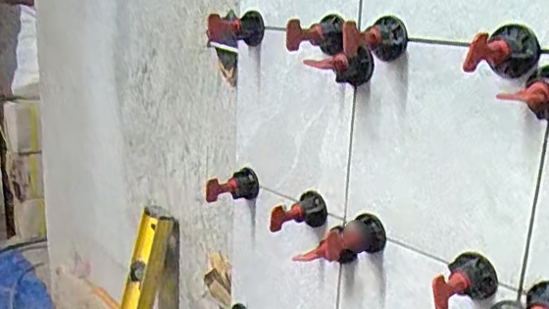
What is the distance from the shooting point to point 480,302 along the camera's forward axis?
36.9cm

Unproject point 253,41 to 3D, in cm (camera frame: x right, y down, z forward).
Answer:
(-2.0, -10.6, 52.4)

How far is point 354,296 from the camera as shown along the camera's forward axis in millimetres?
461

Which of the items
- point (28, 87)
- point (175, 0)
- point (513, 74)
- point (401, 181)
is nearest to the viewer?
point (513, 74)

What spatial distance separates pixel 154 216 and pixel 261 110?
0.841ft

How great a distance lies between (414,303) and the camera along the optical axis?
41.3 centimetres

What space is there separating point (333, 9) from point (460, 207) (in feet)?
0.589

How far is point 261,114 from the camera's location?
53.8 centimetres

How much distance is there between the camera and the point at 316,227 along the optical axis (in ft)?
1.593

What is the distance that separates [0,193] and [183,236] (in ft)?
4.426

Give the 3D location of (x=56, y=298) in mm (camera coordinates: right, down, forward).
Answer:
(-381, 252, 987)

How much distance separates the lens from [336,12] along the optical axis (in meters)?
0.432

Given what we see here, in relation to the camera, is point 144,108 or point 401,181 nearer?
point 401,181

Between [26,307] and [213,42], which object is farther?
[26,307]

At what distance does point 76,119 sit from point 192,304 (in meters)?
0.358

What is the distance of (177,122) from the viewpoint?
683mm

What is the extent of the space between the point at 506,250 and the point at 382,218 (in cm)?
9.9

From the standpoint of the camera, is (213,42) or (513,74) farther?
(213,42)

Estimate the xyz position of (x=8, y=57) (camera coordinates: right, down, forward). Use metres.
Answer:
(-0.875, -0.319, 1.864)

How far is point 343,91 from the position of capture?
437 millimetres

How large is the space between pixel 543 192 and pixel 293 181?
0.225 meters

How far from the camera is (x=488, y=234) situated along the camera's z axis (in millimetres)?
363

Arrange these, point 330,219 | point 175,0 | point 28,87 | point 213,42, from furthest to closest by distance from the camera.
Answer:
1. point 28,87
2. point 175,0
3. point 213,42
4. point 330,219
